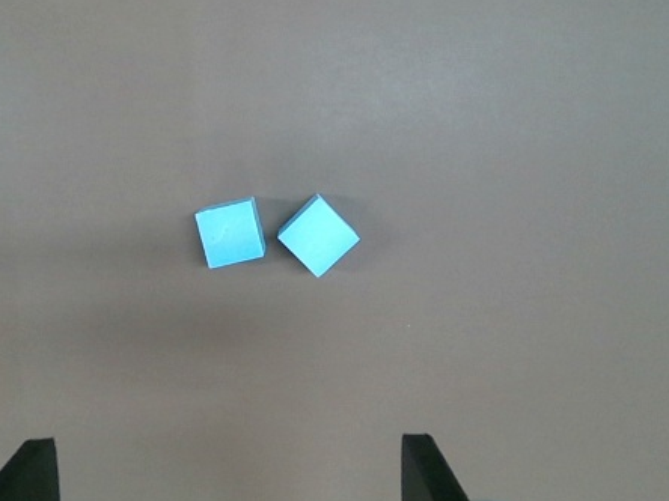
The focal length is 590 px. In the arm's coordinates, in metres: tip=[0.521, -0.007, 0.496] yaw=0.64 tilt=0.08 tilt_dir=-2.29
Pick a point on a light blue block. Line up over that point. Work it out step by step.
Light blue block: pixel (317, 235)
Going straight down, the gripper lands at: (289, 233)
Error right in the image ≈ 0.030 m
Error up in the image ≈ -0.002 m
Image right, in the arm's axes = (cos(yaw), sin(yaw)) = (cos(0.64), sin(0.64)) = (0.802, 0.597)
Image up, in the arm's axes = (-sin(yaw), cos(yaw)) = (-0.597, 0.802)
Move = error right * image right + error up * image up = 0.030 * (0.802, 0.597) + (-0.002) * (-0.597, 0.802) = (0.025, 0.016) m
Target = tip + move = (0.521, -0.007) + (0.025, 0.016) = (0.546, 0.009) m
Distance to move = sqrt(0.025^2 + 0.016^2) = 0.030 m
Lined up already (within 0.02 m)? 0.030 >= 0.02, so no
